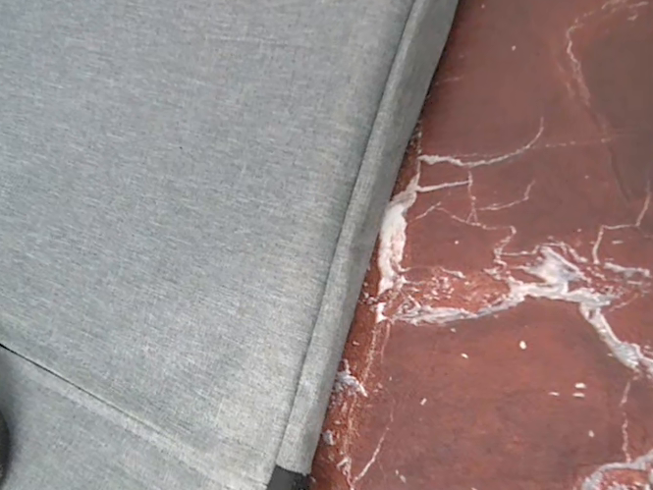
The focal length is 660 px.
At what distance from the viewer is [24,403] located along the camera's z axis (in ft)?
0.898

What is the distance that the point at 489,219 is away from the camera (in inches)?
9.78

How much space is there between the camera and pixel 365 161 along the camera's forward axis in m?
0.245

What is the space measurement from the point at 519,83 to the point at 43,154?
213 millimetres

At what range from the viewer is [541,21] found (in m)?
0.262

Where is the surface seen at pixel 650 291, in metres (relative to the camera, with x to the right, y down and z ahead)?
(0.103, 0.015, 0.222)

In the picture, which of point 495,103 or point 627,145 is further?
point 495,103

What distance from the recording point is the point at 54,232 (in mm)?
296

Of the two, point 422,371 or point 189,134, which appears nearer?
point 422,371

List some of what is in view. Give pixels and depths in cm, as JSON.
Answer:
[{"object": "grey laptop bag", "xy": [103, 137], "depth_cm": 29.7}]

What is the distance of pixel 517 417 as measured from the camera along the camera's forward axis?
8.91 inches

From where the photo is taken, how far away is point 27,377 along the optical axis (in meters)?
0.278

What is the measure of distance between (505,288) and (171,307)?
0.127 metres

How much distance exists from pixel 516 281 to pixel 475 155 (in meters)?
0.048

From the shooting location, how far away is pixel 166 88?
0.288 metres

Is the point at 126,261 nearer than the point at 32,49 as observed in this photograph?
Yes

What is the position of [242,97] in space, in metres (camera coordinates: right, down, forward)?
(-0.035, -0.054, 0.270)

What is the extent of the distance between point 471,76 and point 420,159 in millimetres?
35
